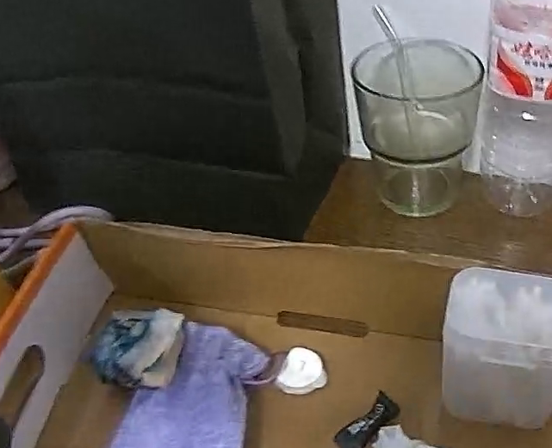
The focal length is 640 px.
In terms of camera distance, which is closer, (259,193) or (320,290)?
(320,290)

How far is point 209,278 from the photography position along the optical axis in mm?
397

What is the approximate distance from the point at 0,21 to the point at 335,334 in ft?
1.044

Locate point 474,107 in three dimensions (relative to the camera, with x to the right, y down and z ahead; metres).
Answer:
(0.125, -0.078, 0.397)

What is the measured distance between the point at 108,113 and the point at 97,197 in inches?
3.32

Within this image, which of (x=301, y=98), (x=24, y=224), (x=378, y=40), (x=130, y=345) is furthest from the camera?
(x=24, y=224)

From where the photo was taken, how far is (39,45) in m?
0.413

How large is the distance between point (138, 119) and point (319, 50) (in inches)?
5.03

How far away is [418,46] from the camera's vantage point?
42.9 cm

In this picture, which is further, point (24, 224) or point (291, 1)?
point (24, 224)

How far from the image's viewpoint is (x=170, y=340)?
1.176 ft

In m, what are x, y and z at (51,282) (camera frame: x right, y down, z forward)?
(-0.140, 0.032, 0.381)

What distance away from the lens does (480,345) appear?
11.20 inches

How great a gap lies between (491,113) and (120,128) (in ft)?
0.819

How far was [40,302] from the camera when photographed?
0.372m

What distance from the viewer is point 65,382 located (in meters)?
0.391

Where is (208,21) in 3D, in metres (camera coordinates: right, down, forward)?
(-0.040, -0.114, 0.347)

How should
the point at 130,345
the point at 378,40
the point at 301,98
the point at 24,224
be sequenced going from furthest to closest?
the point at 24,224, the point at 378,40, the point at 301,98, the point at 130,345

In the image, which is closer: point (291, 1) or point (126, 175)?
point (291, 1)

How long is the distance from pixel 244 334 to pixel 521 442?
0.180 m

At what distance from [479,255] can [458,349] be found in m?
0.145

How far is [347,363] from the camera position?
14.52 inches

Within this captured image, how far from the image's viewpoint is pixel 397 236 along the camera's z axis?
447mm
